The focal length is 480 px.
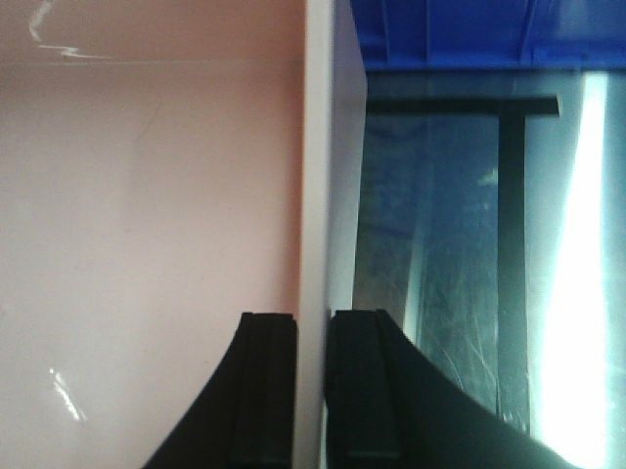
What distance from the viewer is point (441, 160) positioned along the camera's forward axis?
350 millimetres

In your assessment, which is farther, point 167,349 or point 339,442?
point 167,349

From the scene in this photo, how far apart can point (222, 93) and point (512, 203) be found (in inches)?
8.35

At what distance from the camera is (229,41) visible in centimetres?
19.2

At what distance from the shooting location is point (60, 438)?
0.21 meters

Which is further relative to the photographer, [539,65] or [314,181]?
[539,65]

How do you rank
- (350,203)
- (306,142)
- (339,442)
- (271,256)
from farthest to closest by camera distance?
1. (350,203)
2. (271,256)
3. (306,142)
4. (339,442)

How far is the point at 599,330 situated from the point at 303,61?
0.736 feet

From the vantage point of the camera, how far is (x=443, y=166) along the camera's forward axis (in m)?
0.35

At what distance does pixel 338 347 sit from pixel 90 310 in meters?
0.15

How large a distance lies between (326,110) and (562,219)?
259 mm

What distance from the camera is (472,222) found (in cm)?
32.3

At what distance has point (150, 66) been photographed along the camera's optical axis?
210 millimetres

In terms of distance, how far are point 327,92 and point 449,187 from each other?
24.9 centimetres

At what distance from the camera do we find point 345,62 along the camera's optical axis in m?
0.20

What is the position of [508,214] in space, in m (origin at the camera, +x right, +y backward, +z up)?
(0.128, -0.322, 0.003)

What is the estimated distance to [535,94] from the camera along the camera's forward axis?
0.36 metres

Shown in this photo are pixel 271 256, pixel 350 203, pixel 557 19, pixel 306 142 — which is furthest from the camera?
pixel 557 19

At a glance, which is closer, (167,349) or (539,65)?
(167,349)

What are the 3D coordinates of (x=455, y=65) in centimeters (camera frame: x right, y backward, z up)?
(10.8, -37.4, 11.7)

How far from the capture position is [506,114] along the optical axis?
1.169ft

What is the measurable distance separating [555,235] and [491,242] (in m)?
0.04

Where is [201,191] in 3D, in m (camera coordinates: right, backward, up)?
(-0.047, -0.204, 0.012)
